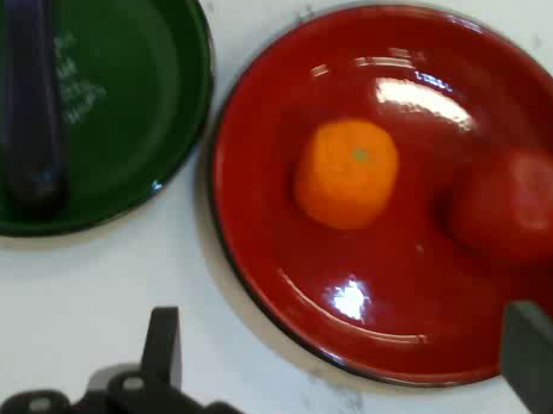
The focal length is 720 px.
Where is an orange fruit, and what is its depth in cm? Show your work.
Location: (348, 172)
Edges: (326, 224), (369, 122)
Apparent size = sqrt((369 - 326)**2 + (224 - 122)**2) = 111 px
Real size ~ 6.7 cm
Distance from the camera = focal length * real size / apparent size = 720 * 6.7 / 111 = 43.5 cm
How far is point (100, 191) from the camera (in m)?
0.45
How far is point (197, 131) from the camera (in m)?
0.44
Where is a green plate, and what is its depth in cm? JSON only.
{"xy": [145, 117], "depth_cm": 47.1}
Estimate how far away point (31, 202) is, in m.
0.42
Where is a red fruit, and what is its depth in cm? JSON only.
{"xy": [518, 204], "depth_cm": 41.9}
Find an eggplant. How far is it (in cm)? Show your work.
Location: (34, 80)
Edges: (0, 68), (55, 63)
Apparent size = sqrt((55 - 0)**2 + (68 - 63)**2) = 55 px
Real size ~ 3.3 cm
Distance from the camera = focal length * real size / apparent size = 720 * 3.3 / 55 = 43.2 cm
